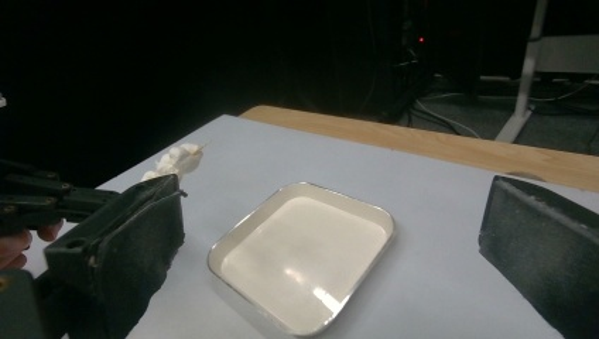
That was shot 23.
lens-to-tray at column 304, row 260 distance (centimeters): 30.0
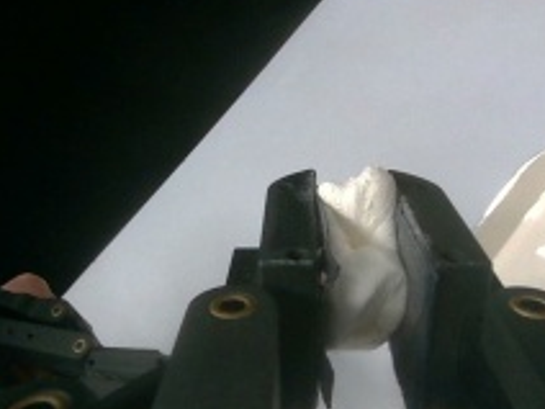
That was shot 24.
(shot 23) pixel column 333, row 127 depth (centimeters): 56.1
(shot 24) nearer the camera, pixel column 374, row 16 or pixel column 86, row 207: pixel column 374, row 16
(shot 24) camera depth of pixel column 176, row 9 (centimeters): 87.4
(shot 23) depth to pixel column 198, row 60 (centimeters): 100.8
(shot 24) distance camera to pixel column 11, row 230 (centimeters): 90.2
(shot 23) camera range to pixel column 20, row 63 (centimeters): 67.9
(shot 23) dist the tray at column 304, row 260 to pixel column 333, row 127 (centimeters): 31.5
